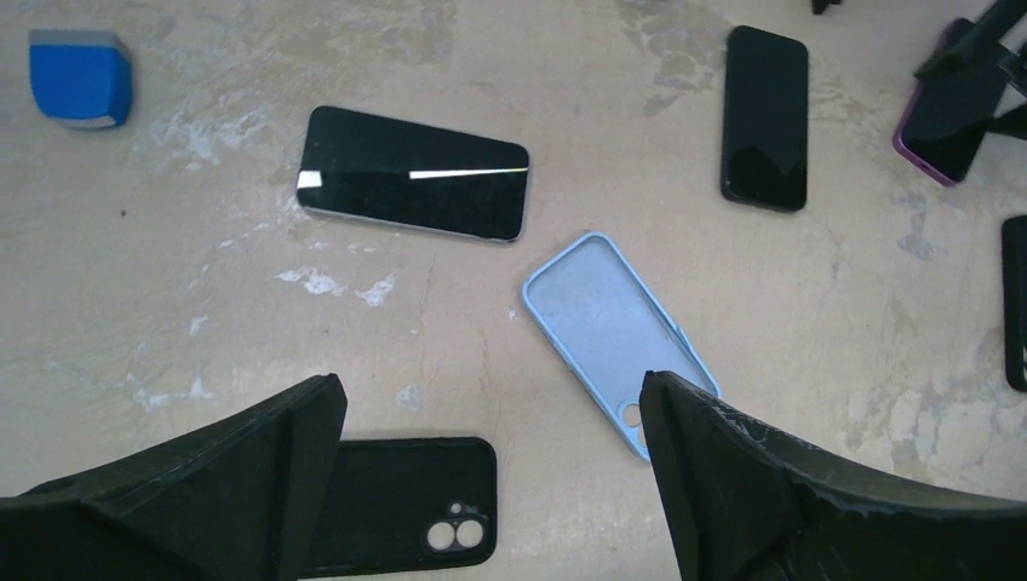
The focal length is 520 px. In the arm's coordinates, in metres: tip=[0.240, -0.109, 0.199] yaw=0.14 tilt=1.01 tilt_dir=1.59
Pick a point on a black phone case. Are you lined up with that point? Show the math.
Black phone case: pixel (401, 481)
Spot straight below the gripper: (450, 383)
Error right in the picture: about -0.029 m
Error up in the picture: about -0.060 m
Picture right, in the arm's axes = (cos(yaw), sin(yaw)) = (cos(0.14), sin(0.14)) = (0.990, 0.140)
Picture up, in the arm's axes = (-sin(yaw), cos(yaw)) = (-0.140, 0.990)
Move = error right * picture right + error up * picture up = -0.029 * (0.990, 0.140) + (-0.060) * (-0.140, 0.990) = (-0.020, -0.063) m
Goal = tip + move = (0.240, -0.109) + (-0.020, -0.063) = (0.220, -0.172) m
Distance to move = sqrt((-0.020)^2 + (-0.063)^2) = 0.066 m
Lined up (within 0.02 m)? 0.066 >= 0.02, so no
